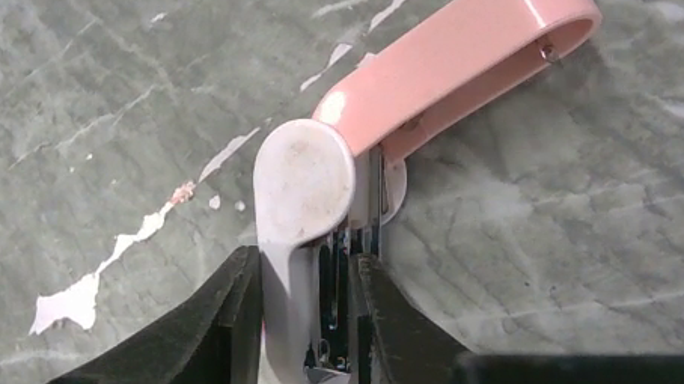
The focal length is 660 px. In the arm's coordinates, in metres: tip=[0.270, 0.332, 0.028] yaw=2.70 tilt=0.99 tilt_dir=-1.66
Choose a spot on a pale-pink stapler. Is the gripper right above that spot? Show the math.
Pale-pink stapler: at (329, 176)
Spot straight below the gripper: (309, 267)
Offset right in the image ≈ 0.009 m
Offset up in the image ≈ 0.020 m
Image right, in the arm's axes = (cos(yaw), sin(yaw)) = (cos(2.70), sin(2.70)) = (-0.904, 0.427)
Image up, in the arm's axes = (-sin(yaw), cos(yaw)) = (-0.427, -0.904)
Move = offset right × image right + offset up × image up = 0.009 × (-0.904, 0.427) + 0.020 × (-0.427, -0.904) = (-0.017, -0.014) m
Target = tip + move = (0.270, 0.332) + (-0.017, -0.014) = (0.253, 0.318) m
Length of the move = √((-0.017)² + (-0.014)²) = 0.022 m
Lined up (within 0.02 m)? 0.022 ≥ 0.02, so no
